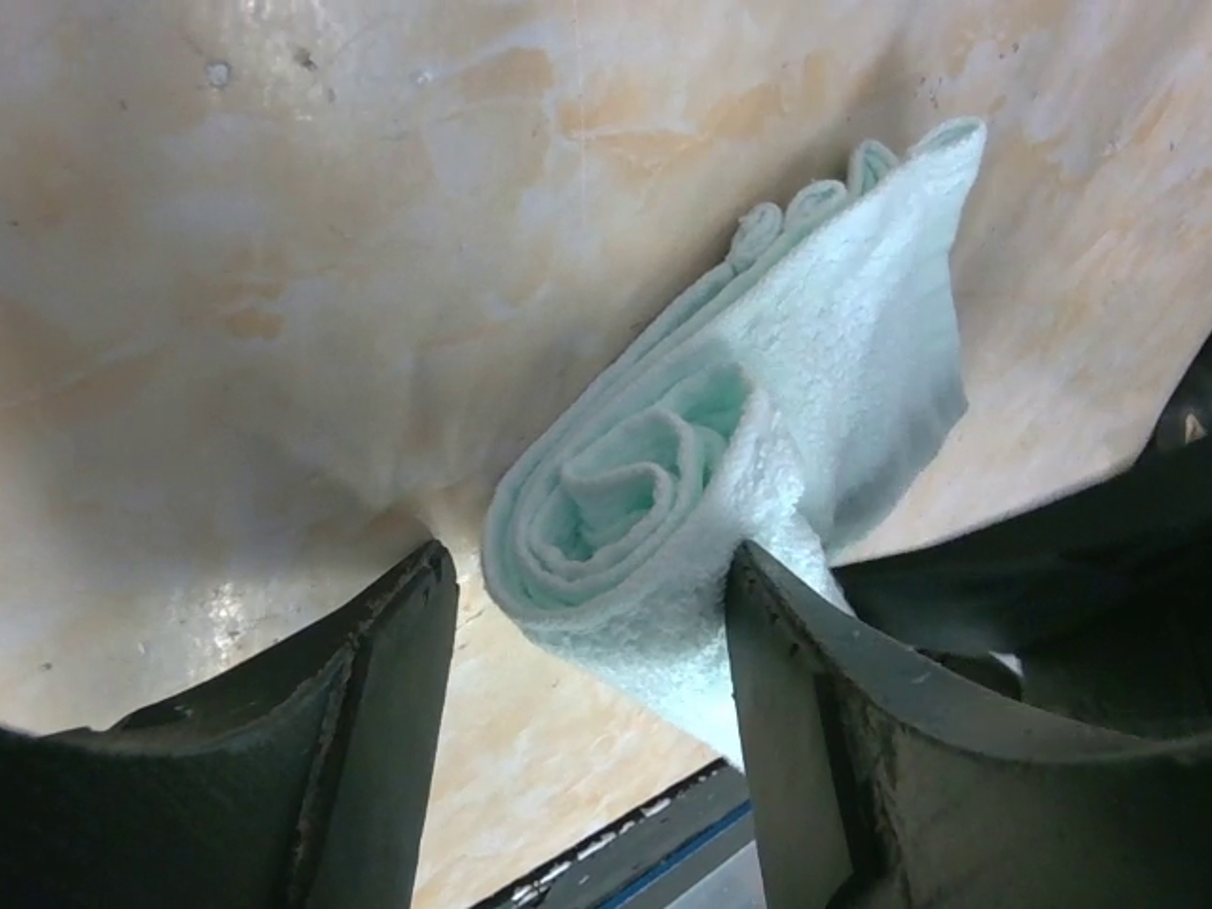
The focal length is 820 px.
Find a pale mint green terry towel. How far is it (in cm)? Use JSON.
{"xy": [758, 427], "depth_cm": 13.8}
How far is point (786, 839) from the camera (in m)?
0.102
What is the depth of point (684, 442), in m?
0.136
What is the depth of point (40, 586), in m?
0.104
